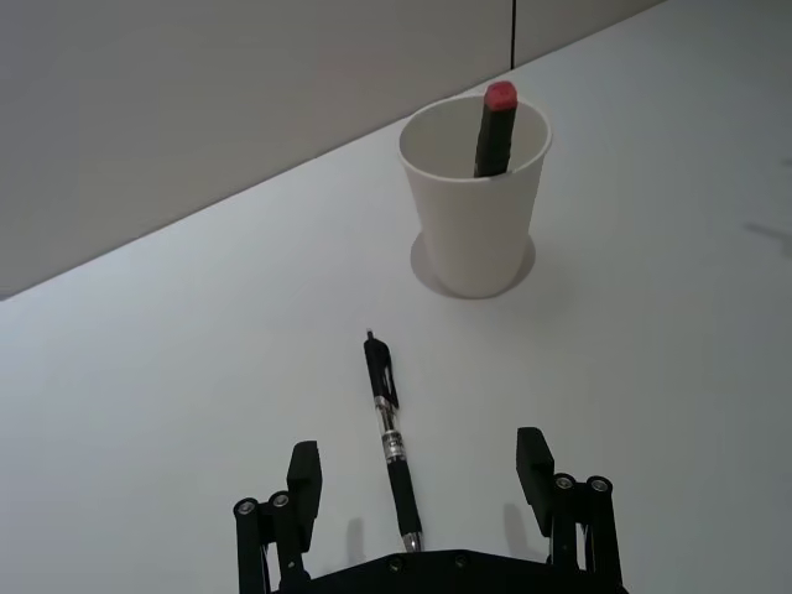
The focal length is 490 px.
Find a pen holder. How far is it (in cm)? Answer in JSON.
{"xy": [475, 210], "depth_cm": 26.7}
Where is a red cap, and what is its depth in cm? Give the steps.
Pixel: (500, 95)
Endpoints: (485, 95), (516, 95)
Apparent span = 516 − 485 = 31 px
Physical span ≈ 1.3 cm
Distance = focal length × physical span ÷ apparent span = 490 × 1.3 ÷ 31 = 20.5 cm
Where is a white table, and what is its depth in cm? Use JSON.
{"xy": [147, 408], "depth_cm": 30.8}
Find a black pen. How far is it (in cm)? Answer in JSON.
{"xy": [390, 442], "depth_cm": 27.0}
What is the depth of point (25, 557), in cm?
25.7
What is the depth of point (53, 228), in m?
0.396
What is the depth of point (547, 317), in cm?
32.4
